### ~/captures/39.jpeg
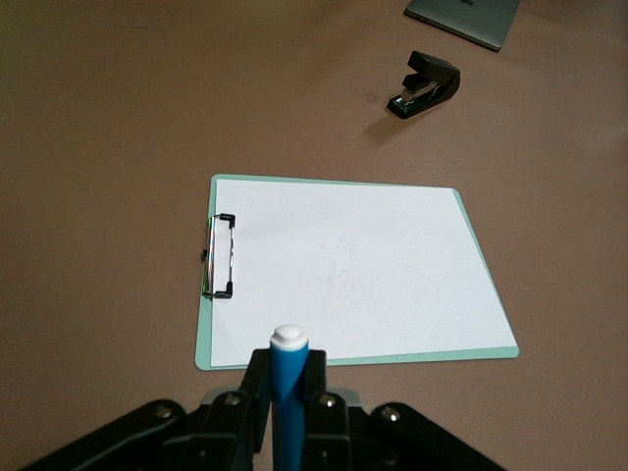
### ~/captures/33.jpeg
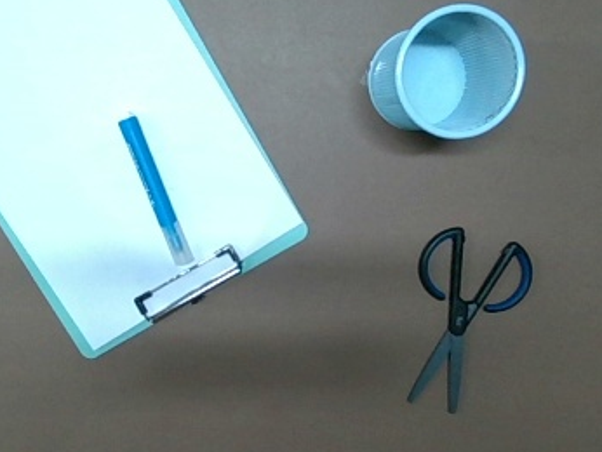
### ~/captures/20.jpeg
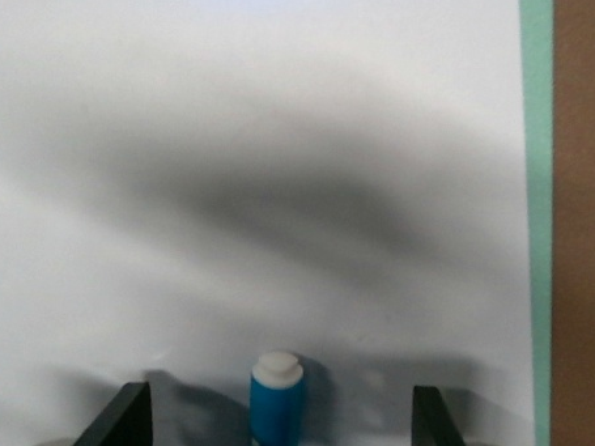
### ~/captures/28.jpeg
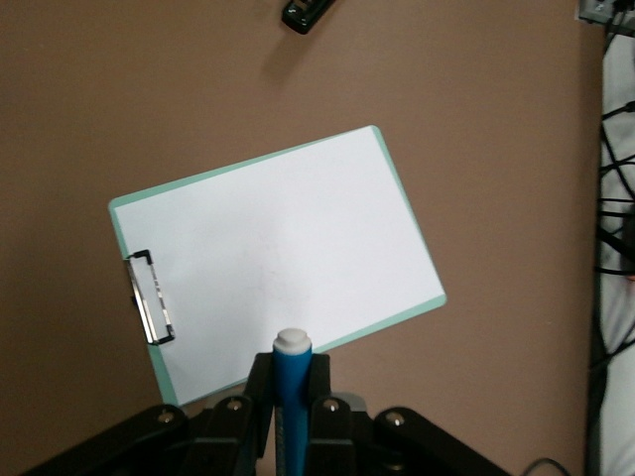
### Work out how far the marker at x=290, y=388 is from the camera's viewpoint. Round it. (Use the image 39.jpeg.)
The marker at x=290, y=388 sits about 15 centimetres away.

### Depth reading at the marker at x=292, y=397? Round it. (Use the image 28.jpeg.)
15 centimetres from the camera.

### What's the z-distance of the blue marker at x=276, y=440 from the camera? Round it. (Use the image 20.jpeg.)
About 15 centimetres.

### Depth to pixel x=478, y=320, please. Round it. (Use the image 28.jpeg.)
Pixel x=478, y=320 sits about 43 centimetres away.

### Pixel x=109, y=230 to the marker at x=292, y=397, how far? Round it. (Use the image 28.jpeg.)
The distance is about 33 centimetres.

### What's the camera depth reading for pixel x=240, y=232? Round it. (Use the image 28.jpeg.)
About 41 centimetres.

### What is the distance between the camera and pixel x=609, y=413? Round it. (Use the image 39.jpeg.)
It's about 36 centimetres away.

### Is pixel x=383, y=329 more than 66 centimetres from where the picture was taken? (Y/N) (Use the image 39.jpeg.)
N

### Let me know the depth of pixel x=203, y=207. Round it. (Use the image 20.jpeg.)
I'd say 15 centimetres.

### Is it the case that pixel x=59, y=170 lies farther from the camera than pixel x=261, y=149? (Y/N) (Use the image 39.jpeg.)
N

